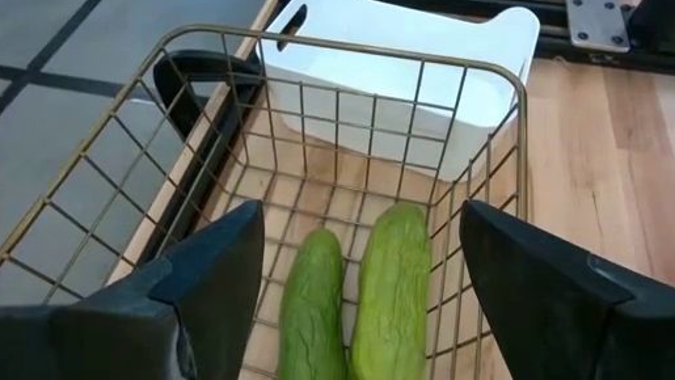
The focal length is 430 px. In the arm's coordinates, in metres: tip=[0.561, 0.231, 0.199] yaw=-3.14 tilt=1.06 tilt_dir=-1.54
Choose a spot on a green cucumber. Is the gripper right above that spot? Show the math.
Green cucumber: at (312, 358)
Where the gripper would land: below the picture
Error right in the picture ≈ -0.026 m
Error up in the picture ≈ 0.008 m
Picture right, in the arm's axes = (cos(yaw), sin(yaw)) = (cos(-3.14), sin(-3.14)) = (-1.000, -0.002)
Picture up, in the arm's axes = (-sin(yaw), cos(yaw)) = (0.002, -1.000)
Move = error right × picture right + error up × picture up = -0.026 × (-1.000, -0.002) + 0.008 × (0.002, -1.000) = (0.026, -0.008) m
Goal = tip + move = (0.561, 0.231) + (0.026, -0.008) = (0.587, 0.223) m
Distance to move = √(0.026² + (-0.008)²) = 0.027 m
Lined up (within 0.02 m)? 0.027 ≥ 0.02, so no
